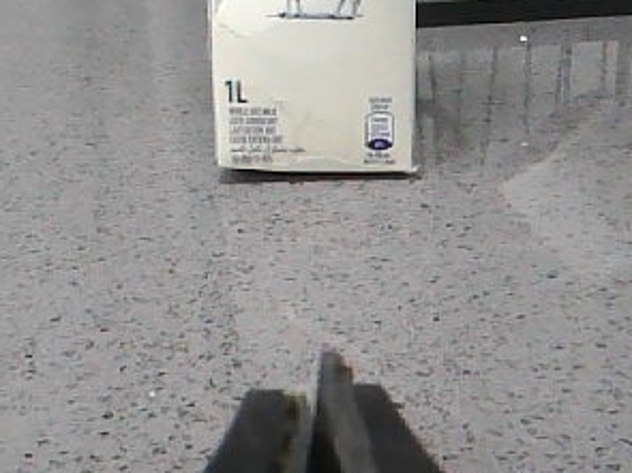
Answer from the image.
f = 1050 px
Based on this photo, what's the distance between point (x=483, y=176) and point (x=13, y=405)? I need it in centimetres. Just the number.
19.8

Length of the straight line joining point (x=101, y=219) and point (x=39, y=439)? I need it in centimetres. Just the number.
12.9

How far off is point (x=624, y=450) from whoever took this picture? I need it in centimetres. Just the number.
24.3

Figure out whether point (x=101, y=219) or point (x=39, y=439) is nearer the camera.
point (x=39, y=439)

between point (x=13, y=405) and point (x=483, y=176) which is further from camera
point (x=483, y=176)

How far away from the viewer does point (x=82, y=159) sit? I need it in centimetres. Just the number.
42.7

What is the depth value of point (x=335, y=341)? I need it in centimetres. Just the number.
29.2

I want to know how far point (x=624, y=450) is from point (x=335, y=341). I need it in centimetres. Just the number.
8.4

